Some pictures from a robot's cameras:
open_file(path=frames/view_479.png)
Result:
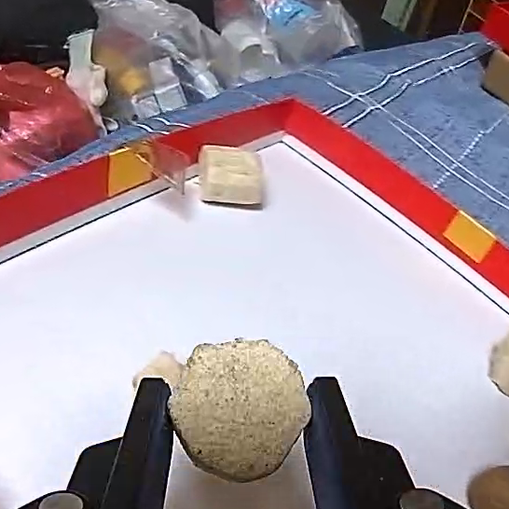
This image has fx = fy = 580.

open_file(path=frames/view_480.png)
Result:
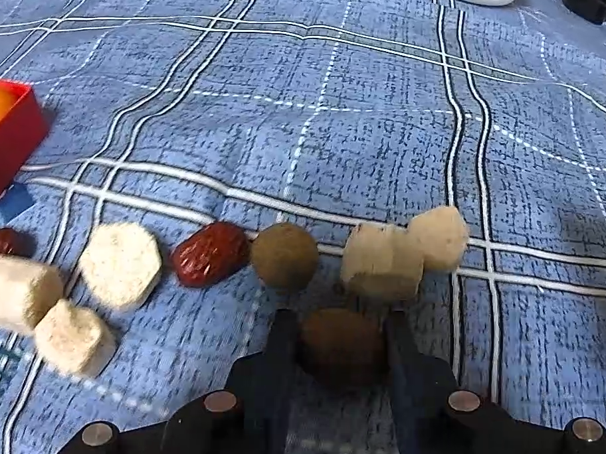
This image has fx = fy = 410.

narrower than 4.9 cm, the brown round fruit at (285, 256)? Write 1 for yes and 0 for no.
1
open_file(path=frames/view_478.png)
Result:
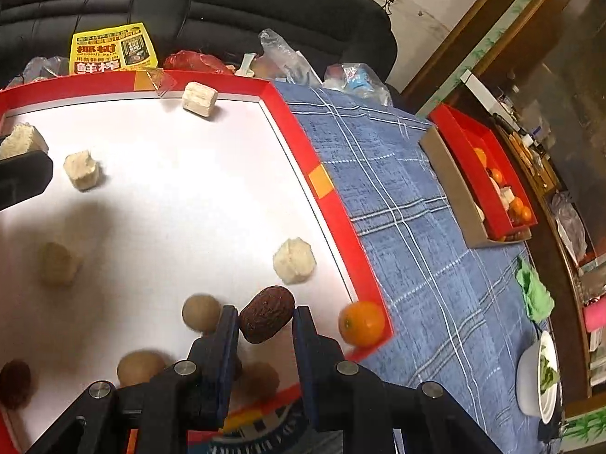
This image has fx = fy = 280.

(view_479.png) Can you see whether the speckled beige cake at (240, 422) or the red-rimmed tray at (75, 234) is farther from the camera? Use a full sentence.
Of the speckled beige cake at (240, 422) and the red-rimmed tray at (75, 234), the more remote from the camera is the red-rimmed tray.
